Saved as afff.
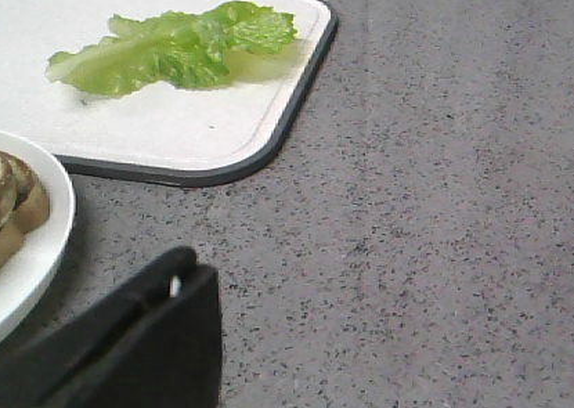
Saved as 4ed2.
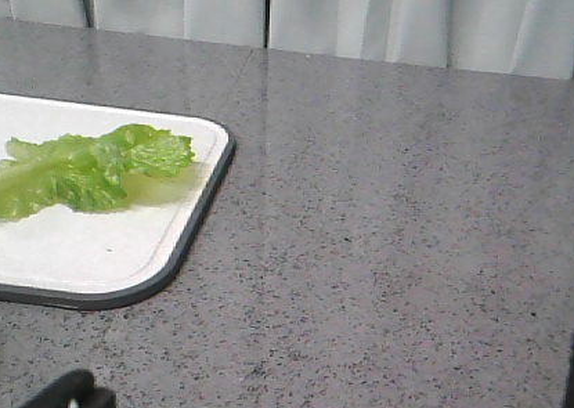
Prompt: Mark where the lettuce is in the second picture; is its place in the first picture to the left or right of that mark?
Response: right

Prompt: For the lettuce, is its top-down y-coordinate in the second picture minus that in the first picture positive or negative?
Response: positive

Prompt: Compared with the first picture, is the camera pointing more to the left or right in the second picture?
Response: right

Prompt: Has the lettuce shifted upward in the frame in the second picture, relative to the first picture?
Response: no

